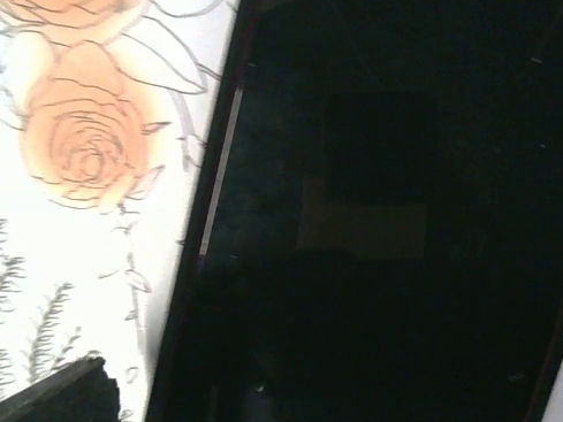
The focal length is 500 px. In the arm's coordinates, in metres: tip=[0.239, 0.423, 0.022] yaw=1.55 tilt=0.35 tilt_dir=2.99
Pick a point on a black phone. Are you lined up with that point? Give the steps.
Black phone: pixel (447, 52)
Going straight down, the gripper lands at: (351, 361)
Gap right in the picture ≈ 0.020 m
Gap up in the picture ≈ 0.064 m
Picture right, in the arm's axes = (cos(yaw), sin(yaw)) = (cos(1.55), sin(1.55)) = (0.021, 1.000)
Picture up, in the arm's axes = (-sin(yaw), cos(yaw)) = (-1.000, 0.021)
Move = gap right · picture right + gap up · picture up = 0.020 · (0.021, 1.000) + 0.064 · (-1.000, 0.021) = (-0.064, 0.021) m
Goal = tip + move = (0.239, 0.423) + (-0.064, 0.021) = (0.175, 0.444) m
Length of the move = √((-0.064)² + 0.021²) = 0.067 m
Lined up (within 0.02 m)? 0.067 ≥ 0.02, so no
